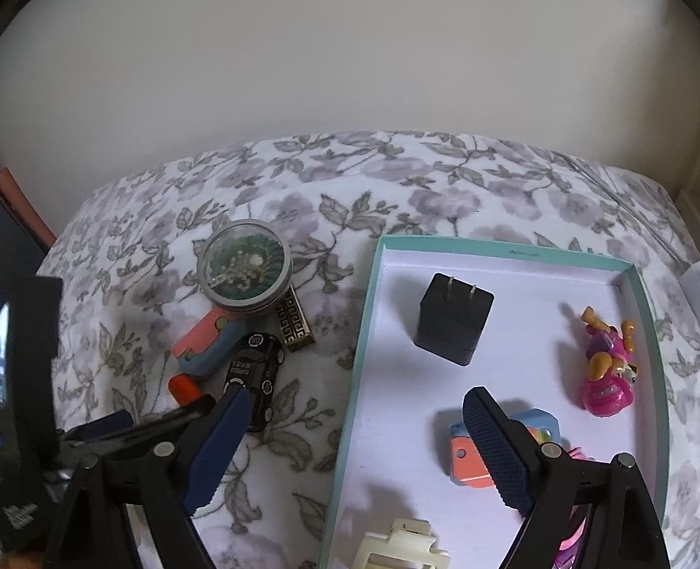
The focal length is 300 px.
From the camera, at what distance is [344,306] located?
8.97 inches

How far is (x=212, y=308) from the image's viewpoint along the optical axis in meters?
0.247

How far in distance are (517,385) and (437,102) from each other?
1.159 ft

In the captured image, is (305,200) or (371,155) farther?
(371,155)

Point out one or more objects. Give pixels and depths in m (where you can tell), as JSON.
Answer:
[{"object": "round clear-lidded tin", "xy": [244, 267]}, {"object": "gold patterned block", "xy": [294, 320], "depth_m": 0.212}, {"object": "red tube", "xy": [183, 388], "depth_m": 0.184}, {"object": "pink-and-blue case", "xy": [205, 344], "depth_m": 0.206}, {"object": "cream hair clip", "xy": [396, 567]}, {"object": "black charger", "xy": [454, 318], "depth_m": 0.152}]

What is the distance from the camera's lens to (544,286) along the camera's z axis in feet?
0.673

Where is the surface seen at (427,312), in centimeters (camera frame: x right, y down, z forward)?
(4.3, 1.5, 16.0)

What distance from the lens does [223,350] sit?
0.206 metres

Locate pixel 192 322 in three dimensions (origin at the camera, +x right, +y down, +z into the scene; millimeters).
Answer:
(-144, 32, 242)

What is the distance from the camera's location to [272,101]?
379mm

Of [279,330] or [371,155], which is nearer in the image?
[279,330]

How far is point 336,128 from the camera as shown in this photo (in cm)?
39.5

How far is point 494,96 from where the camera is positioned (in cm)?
30.3

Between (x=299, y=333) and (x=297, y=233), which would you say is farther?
(x=297, y=233)

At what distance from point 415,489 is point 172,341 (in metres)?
0.235

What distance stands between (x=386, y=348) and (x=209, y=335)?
13.5 centimetres

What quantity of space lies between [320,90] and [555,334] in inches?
15.95

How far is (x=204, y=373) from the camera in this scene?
0.656 ft
